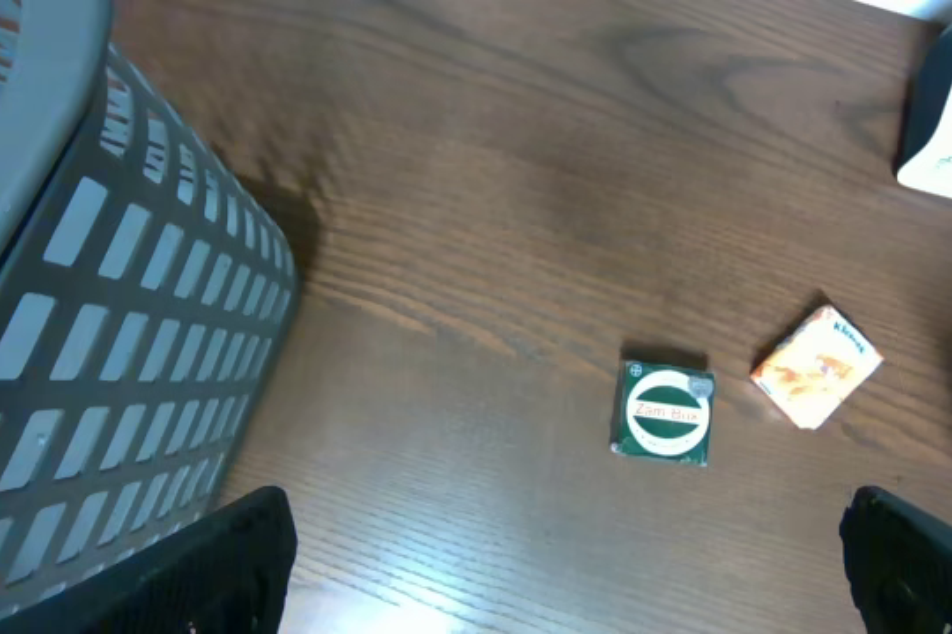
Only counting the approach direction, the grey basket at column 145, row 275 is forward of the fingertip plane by 4.8 inches.
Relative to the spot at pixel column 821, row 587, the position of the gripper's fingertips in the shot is higher.
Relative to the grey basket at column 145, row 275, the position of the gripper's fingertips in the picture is lower.
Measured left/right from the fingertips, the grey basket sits 5.9 inches to the left.
